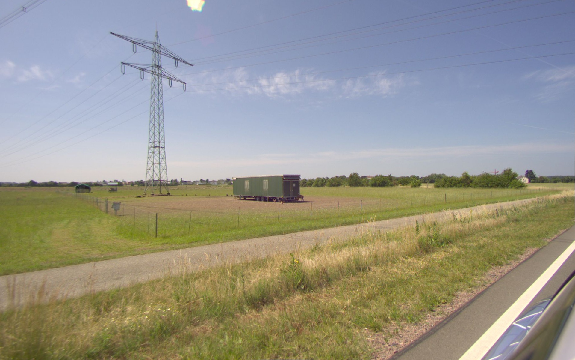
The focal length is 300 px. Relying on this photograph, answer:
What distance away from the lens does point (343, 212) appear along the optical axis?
74.3ft

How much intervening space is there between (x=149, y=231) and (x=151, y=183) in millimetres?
48665

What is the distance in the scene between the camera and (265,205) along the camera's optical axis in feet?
104

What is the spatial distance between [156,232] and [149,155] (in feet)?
171

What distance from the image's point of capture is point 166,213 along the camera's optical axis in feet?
76.4

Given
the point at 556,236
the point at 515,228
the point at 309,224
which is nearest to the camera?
the point at 556,236

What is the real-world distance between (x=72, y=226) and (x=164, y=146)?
47002mm

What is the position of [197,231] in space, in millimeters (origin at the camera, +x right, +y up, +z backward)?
(-4071, -2496, -14070)

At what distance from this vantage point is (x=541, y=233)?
8026mm

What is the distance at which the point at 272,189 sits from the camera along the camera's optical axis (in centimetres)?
3853

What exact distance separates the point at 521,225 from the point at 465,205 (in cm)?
2005

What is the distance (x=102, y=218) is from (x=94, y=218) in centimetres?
43

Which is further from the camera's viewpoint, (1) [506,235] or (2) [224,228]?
(2) [224,228]

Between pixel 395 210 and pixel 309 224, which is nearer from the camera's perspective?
pixel 309 224

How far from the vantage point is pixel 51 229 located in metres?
15.2

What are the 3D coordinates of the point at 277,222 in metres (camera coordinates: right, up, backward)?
(-0.33, -2.50, -16.88)

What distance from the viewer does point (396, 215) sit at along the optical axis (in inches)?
796

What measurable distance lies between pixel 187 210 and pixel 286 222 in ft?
41.9

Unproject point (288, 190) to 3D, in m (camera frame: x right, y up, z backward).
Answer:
(0.65, -1.64, -37.61)

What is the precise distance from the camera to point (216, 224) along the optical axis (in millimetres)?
16146

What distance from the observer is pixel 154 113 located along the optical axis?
58972 millimetres

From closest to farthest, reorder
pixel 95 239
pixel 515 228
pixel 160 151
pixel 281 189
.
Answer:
pixel 515 228 → pixel 95 239 → pixel 281 189 → pixel 160 151

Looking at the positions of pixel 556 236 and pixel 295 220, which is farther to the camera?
pixel 295 220
